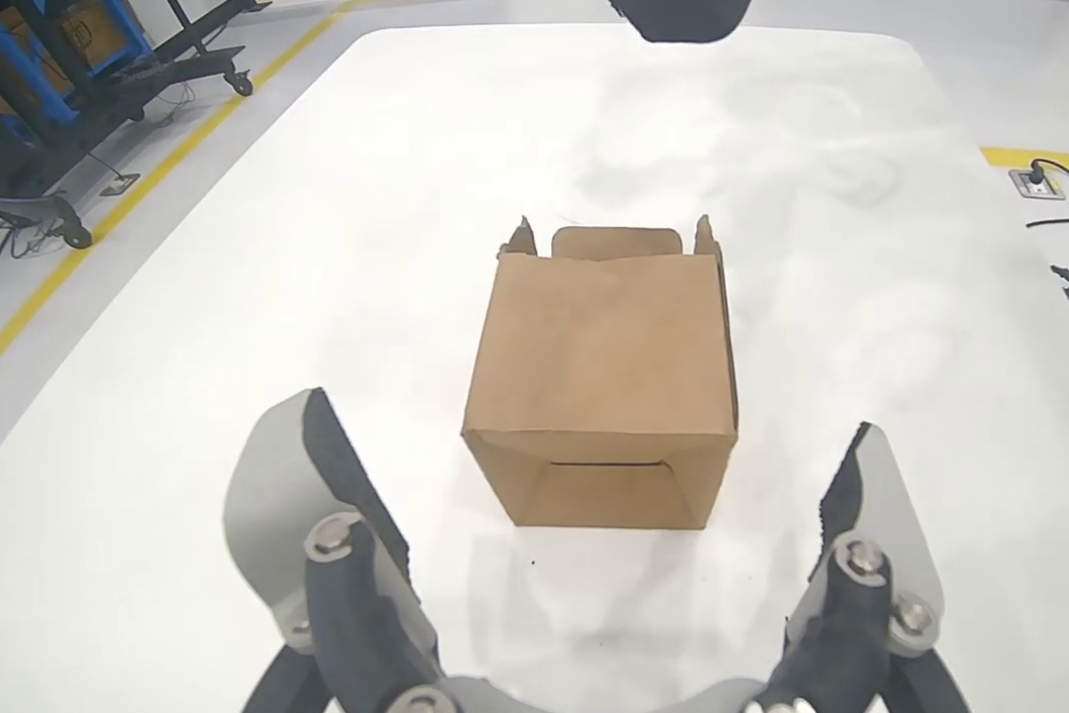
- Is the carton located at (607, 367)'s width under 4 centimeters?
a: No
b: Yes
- a
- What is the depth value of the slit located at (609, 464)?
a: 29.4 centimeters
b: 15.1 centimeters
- b
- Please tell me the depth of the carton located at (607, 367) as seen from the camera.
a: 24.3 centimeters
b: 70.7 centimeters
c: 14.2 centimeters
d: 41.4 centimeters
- c
